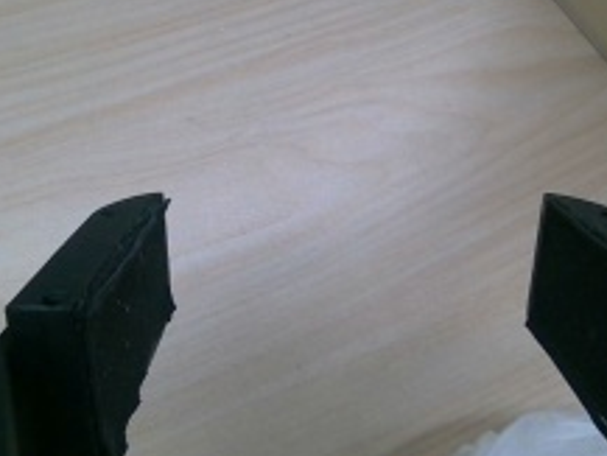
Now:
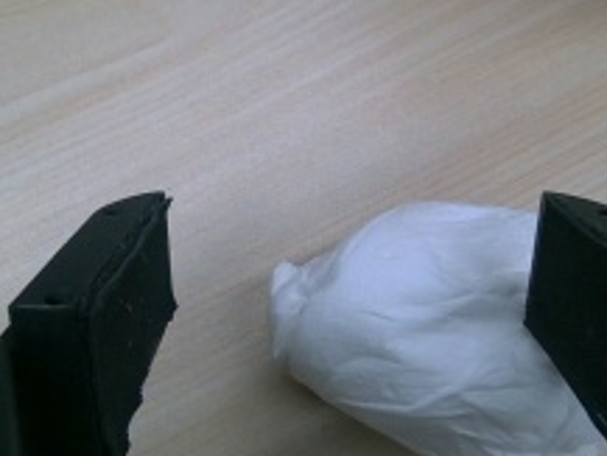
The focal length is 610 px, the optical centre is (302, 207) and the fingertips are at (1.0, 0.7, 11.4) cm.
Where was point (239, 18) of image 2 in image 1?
[361, 197]
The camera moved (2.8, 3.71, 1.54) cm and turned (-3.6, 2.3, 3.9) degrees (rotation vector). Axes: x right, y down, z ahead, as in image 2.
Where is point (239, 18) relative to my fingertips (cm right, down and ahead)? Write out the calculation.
Same point in image 1: (361, 197)
Lens distortion: small
Corrected for the turn = (361, 197) rotated by (3.6, -2.3, -3.9) degrees = (334, 156)
Parallax in y = 156 − 18 = 138 px
Pixels from centre = 156 − 207 = -51 px
Depth = (focal length × move down − pixels from centre × move ahead) ÷ parallax = (610 × 3.71 − (-51) × 1.54) ÷ 138 = (2263.1 − (-78.54)) ÷ 138 = 2341.64 ÷ 138 = 17.0 cm
Right of the camera = (x − centre x) × depth ÷ focal length = (239 − 302) × 17.0 ÷ 610 = -1.8 cm
Down from the camera = (y − centre y) × depth ÷ focal length = (18 − 207) × 17.0 ÷ 610 = -5.3 cm
From the fingertips = (right, down, depth) − fingertips = (-1.8, -5.3, 17.0) − (1.0, 0.7, 11.4) = (-2.8, -6.0, 5.6) cm
Is that point where the fingertips would close? no
